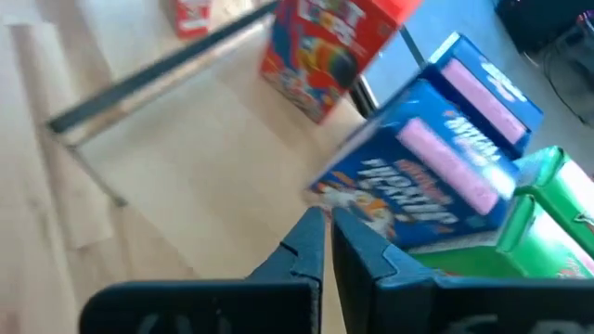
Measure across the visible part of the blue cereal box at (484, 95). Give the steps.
Real size: about 6.8 cm
Edge pixels: (435, 51), (530, 135)
Size in the image = sqrt((530 - 435)^2 + (135 - 51)^2) = 127 px
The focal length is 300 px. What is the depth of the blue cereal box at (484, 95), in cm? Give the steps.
Depth = focal length * real size / size in the image = 300 * 6.8 / 127 = 16.1 cm
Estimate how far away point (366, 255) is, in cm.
6.8
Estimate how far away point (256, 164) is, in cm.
23.7
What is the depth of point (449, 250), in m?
0.163
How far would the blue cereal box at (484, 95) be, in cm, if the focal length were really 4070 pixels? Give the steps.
Depth = focal length * real size / size in the image = 4070 * 6.8 / 127 = 217.9 cm
